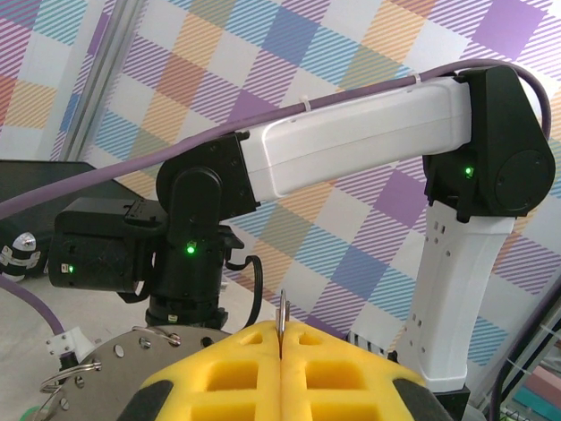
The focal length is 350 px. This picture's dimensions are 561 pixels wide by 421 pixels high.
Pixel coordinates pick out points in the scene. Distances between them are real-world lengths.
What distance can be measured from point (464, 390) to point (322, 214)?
0.419 m

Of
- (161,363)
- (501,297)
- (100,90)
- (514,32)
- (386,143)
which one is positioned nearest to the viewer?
(161,363)

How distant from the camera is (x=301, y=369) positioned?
0.068 metres

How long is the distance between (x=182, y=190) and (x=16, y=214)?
0.303 meters

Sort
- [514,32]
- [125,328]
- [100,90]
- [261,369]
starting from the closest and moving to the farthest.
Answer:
[261,369] < [125,328] < [514,32] < [100,90]

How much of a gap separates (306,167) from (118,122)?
2.216 feet

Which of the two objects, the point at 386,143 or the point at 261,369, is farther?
the point at 386,143

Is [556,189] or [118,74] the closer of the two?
[556,189]

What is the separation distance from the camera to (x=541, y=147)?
26.8 centimetres

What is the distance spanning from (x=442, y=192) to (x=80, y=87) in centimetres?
76.2

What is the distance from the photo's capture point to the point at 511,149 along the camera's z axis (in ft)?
0.868

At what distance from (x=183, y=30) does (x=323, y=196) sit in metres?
0.456

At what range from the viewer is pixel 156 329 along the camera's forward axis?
25.1 centimetres

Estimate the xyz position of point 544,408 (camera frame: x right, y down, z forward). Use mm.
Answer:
(620, 464, 826)

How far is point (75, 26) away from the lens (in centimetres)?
66.3

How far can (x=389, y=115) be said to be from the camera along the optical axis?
26.0cm

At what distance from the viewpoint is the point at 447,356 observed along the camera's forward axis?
354 mm

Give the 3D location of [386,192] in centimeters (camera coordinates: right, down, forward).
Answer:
(21.0, -3.7, 70.1)

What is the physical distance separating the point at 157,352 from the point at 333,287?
538mm

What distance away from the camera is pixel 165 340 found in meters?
0.247

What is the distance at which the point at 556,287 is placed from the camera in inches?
26.02

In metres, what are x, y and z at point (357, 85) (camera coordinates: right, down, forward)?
(0.150, -0.244, 0.685)
